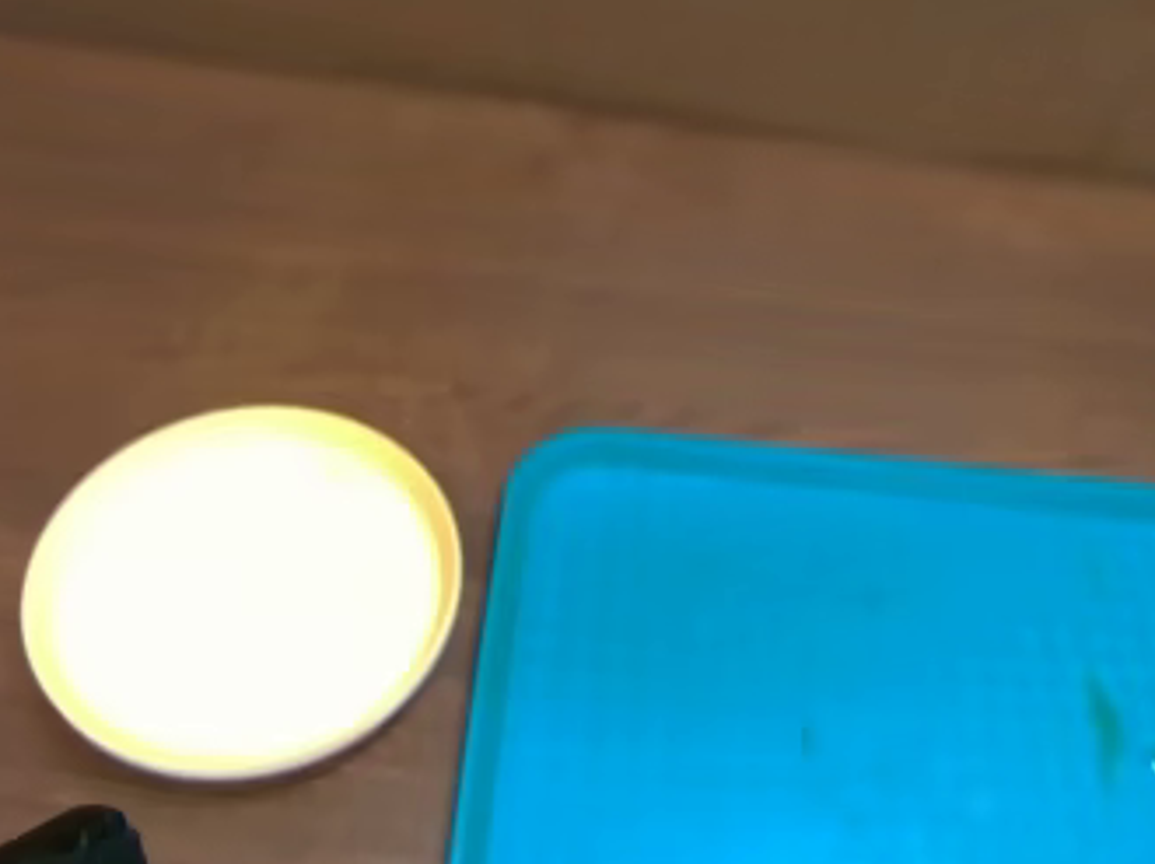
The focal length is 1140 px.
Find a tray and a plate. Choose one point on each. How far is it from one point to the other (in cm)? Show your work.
Tray: at (866, 704), depth ≈ 53.1 cm
Plate: at (243, 589), depth ≈ 52.3 cm
Offset in the image plane ≈ 29.3 cm
Depth offset = 53.1 - 52.3 = 0.8 cm
Distance = √(offset in the image plane² + depth offset²) = √(29.3² + 0.8²) = 29.3 cm
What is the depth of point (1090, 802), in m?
0.516
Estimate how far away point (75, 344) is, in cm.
59.7
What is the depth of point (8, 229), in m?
0.638
